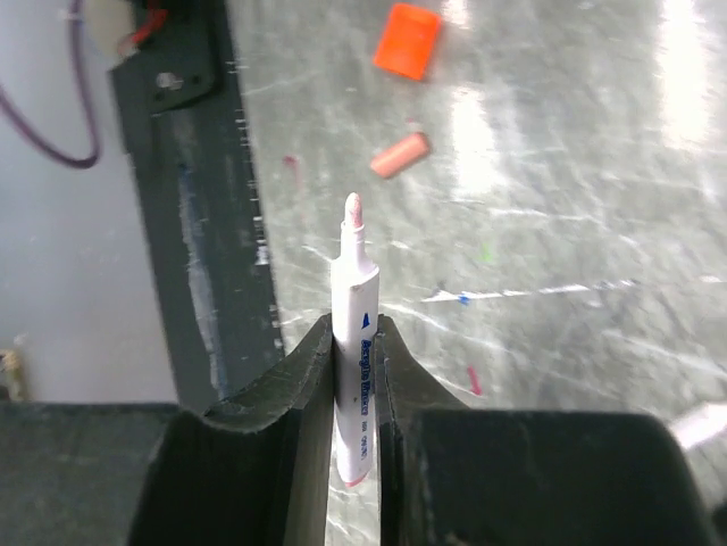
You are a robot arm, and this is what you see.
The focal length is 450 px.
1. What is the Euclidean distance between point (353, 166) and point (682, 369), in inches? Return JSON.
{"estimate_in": 7.6}
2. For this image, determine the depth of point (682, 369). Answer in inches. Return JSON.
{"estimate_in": 7.7}
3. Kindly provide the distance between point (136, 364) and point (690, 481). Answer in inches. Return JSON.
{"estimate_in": 16.7}
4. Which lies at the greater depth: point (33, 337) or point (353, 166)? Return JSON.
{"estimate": "point (33, 337)"}
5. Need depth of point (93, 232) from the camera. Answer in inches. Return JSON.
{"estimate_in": 15.2}
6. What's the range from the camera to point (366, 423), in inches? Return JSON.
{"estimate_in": 5.4}
